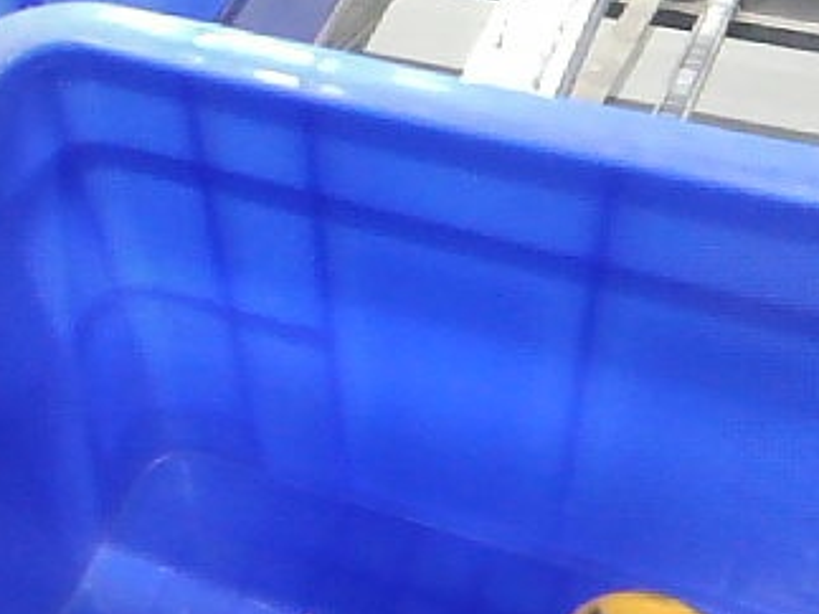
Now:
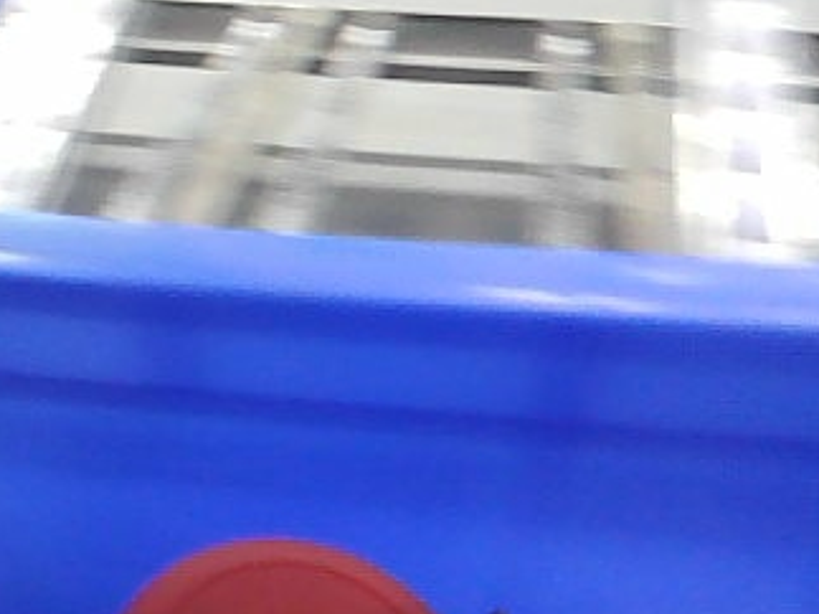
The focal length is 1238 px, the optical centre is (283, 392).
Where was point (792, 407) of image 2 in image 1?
out of view
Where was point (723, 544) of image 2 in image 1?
out of view
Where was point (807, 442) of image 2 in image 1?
out of view
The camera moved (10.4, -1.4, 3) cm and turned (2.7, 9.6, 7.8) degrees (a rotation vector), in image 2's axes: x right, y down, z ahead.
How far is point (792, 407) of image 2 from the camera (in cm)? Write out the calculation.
Same point in image 1: out of view, so can't triangulate
Estimated depth ≈ 20.4 cm
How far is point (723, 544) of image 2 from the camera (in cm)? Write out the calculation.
Same point in image 1: out of view, so can't triangulate
Estimated depth ≈ 23.7 cm
